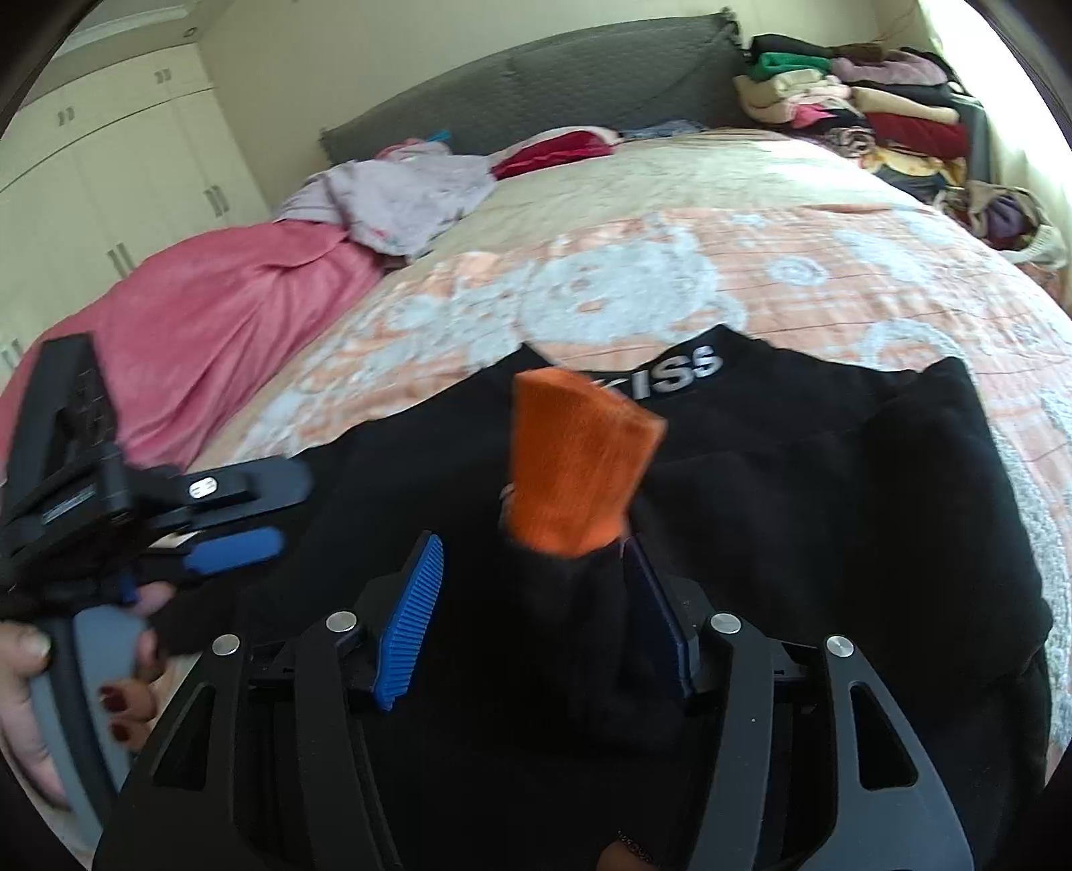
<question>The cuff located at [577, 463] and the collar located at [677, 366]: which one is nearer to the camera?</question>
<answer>the cuff</answer>
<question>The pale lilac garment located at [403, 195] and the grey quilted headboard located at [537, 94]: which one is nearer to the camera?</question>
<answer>the pale lilac garment</answer>
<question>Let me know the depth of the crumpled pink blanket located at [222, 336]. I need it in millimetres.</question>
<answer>443 millimetres</answer>
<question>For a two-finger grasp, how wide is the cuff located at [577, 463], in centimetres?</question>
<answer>4.7 centimetres</answer>
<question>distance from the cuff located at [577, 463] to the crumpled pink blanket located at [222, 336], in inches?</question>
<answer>22.3 inches</answer>
